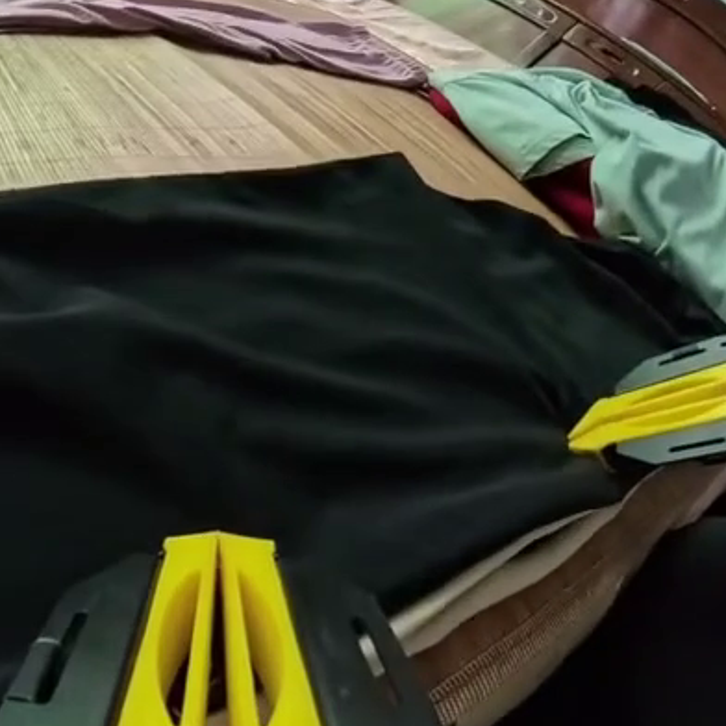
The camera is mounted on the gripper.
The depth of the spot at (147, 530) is 16.7 centimeters.
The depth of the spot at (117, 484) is 17.5 centimeters.
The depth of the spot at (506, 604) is 23.5 centimeters.
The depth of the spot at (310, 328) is 28.8 centimeters.
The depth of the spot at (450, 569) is 20.7 centimeters.
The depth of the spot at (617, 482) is 31.2 centimeters.
